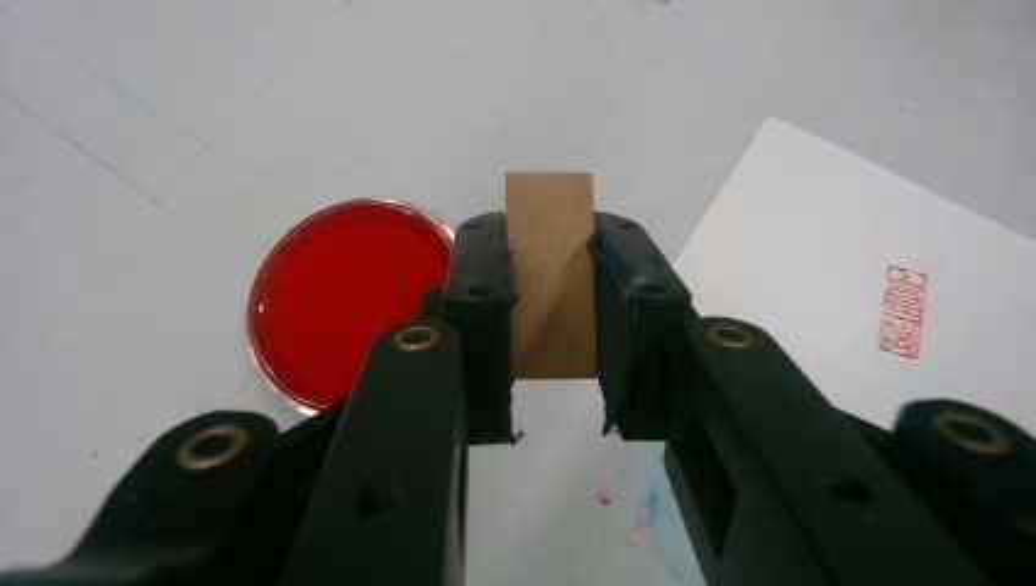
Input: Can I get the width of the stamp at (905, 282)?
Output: Approx. 1.4 centimeters
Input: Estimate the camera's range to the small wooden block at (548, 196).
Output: Approx. 10.3 centimeters
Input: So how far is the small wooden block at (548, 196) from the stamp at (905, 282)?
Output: Approx. 15.6 centimeters
